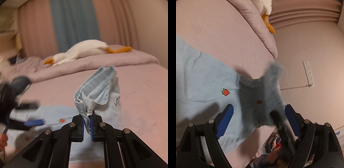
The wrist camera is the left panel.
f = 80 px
Q1. From where the camera sits, does the white plush goose at (x=84, y=51) lie nearer than the folded pink duvet at (x=99, y=62)? Write 1 for yes and 0 for no.
A1. 0

Q2. Does the camera see the surface at (x=147, y=130) from a shorter distance than the surface at (x=99, y=31)? Write 1 for yes and 0 for no.
A2. 1

Q3. So which is further, the surface at (x=139, y=130) or the surface at (x=76, y=61)?
A3. surface at (x=76, y=61)

Q4. I want to know how far the surface at (x=53, y=141) is from the camera. Use centimetres. Just the number.
A4. 6

